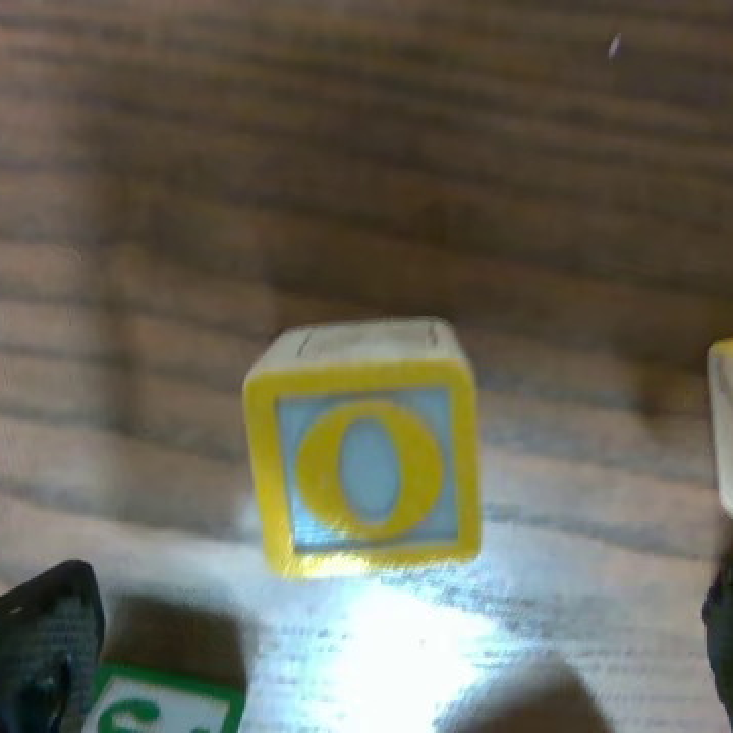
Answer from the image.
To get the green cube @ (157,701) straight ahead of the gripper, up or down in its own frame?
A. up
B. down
B.
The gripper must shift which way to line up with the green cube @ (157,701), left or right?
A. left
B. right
A.
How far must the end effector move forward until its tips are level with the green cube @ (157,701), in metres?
0.013 metres
